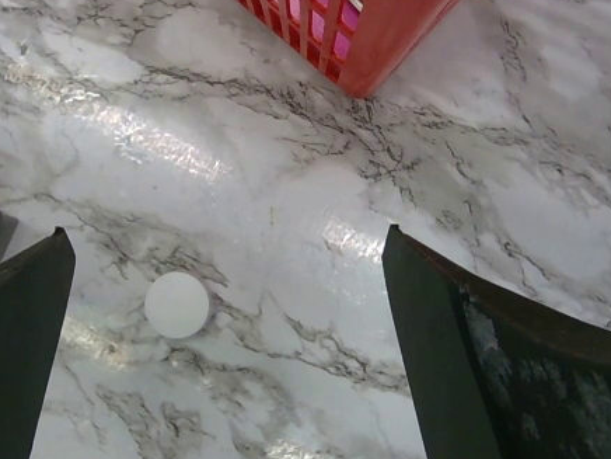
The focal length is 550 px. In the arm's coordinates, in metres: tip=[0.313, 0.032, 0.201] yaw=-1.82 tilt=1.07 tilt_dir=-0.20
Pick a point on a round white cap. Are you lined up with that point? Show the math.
Round white cap: pixel (178, 303)
Going straight down, the gripper lands at: (267, 265)
Gap right in the image ≈ -0.051 m
Gap up in the image ≈ -0.021 m
Image right, in the arm's axes = (cos(yaw), sin(yaw)) = (cos(-1.82), sin(-1.82)) = (-0.247, -0.969)
Image up, in the arm's axes = (-sin(yaw), cos(yaw)) = (0.969, -0.247)
Move = gap right × image right + gap up × image up = -0.051 × (-0.247, -0.969) + (-0.021) × (0.969, -0.247) = (-0.008, 0.055) m
Target = tip + move = (0.313, 0.032) + (-0.008, 0.055) = (0.305, 0.087) m
Distance to move = √((-0.008)² + 0.055²) = 0.056 m
Lined up (within 0.02 m)? 0.056 ≥ 0.02, so no
